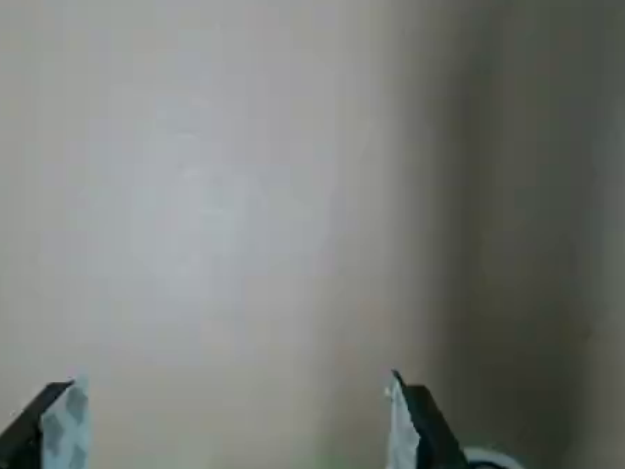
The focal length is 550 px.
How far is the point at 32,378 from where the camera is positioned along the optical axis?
0.656 meters

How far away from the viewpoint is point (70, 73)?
549 millimetres

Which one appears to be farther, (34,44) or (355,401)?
(355,401)

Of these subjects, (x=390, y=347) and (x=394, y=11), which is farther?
(x=390, y=347)

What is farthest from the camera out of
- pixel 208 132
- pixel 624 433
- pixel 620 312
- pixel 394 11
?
pixel 624 433

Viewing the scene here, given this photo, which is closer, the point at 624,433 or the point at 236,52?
the point at 236,52

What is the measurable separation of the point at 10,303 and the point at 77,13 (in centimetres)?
34.6

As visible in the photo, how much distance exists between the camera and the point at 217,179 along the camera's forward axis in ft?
1.913

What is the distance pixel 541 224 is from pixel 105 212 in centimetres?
47.5

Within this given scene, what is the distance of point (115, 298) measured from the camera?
2.048 ft

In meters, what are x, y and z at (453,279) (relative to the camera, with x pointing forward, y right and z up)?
(0.615, 0.154, -0.049)

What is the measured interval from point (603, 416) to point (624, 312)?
0.431ft

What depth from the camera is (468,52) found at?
545mm

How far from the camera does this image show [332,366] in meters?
0.648

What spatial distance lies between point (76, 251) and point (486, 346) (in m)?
0.482

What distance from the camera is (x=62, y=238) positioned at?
0.603 m

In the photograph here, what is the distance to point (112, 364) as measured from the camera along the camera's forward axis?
2.132 feet

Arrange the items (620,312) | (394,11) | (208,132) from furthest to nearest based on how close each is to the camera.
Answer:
(620,312) > (208,132) > (394,11)

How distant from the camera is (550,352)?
2.101ft

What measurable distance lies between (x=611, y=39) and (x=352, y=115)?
0.850ft

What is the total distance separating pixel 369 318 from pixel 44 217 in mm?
388

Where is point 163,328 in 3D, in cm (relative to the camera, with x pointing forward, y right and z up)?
(63.5, -17.7, -11.1)

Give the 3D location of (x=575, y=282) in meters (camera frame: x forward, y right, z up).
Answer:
(0.615, 0.285, -0.051)
